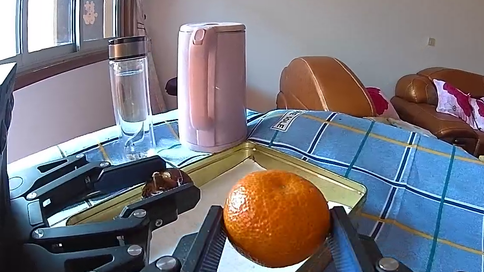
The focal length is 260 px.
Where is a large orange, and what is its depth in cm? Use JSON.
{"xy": [275, 213], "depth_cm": 9.8}
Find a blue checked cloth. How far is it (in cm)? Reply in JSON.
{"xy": [442, 212], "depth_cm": 30.9}
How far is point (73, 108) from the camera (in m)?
1.231
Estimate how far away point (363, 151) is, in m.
0.417
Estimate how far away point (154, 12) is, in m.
2.149
